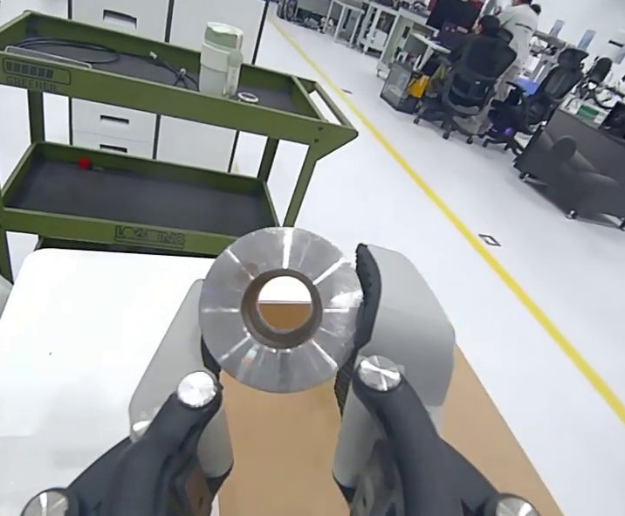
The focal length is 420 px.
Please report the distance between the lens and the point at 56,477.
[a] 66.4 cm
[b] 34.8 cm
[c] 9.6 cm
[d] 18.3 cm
[b]
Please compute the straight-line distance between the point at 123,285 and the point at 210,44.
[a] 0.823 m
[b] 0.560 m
[b]
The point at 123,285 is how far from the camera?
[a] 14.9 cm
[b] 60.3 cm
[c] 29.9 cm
[b]
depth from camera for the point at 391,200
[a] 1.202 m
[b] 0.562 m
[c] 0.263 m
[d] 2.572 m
[d]
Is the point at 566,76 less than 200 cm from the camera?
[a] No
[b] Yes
[a]
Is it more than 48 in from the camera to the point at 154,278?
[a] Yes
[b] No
[b]
